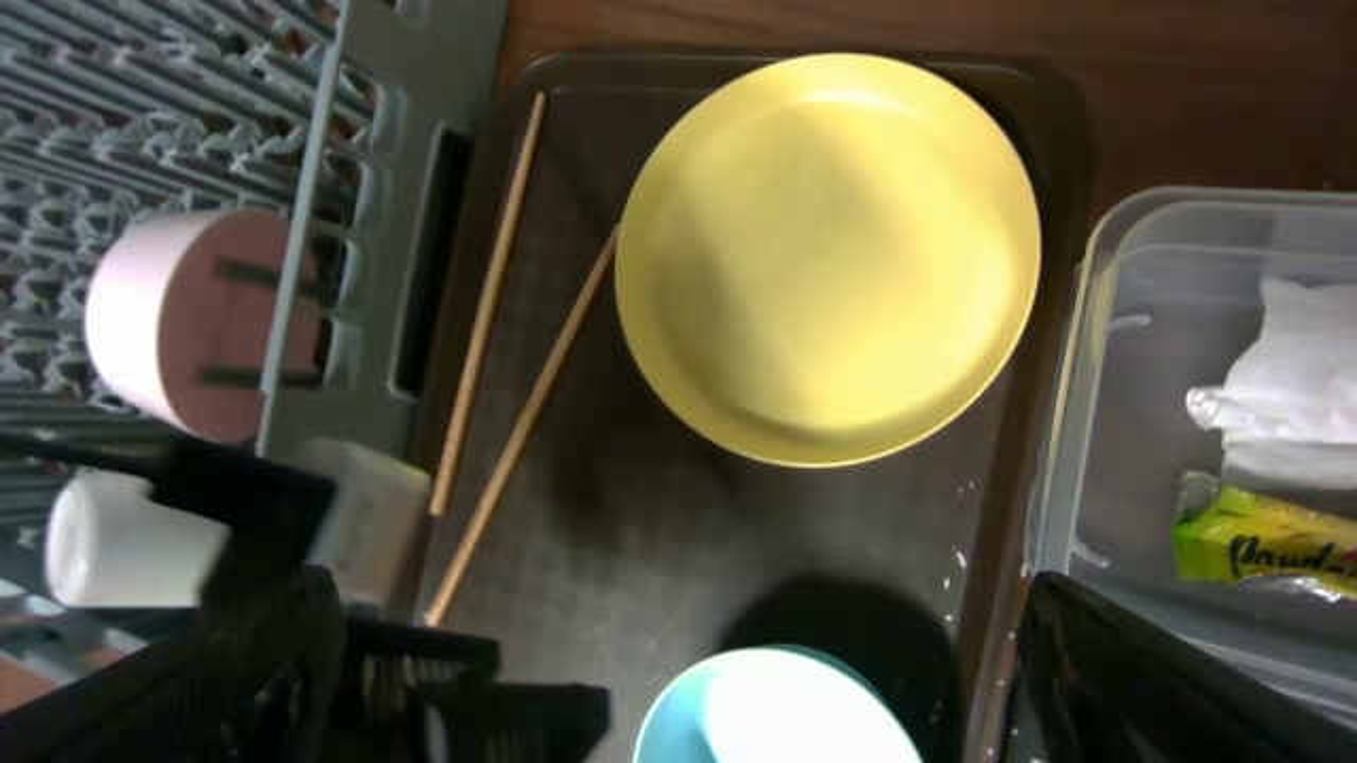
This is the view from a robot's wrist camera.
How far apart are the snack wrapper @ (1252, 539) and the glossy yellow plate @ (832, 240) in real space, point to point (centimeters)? about 19.8 centimeters
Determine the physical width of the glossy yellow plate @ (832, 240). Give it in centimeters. about 18.9 centimeters
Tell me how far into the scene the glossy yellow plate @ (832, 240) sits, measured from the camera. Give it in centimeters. about 32.2 centimeters
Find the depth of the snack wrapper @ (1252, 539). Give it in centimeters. about 24.6 centimeters
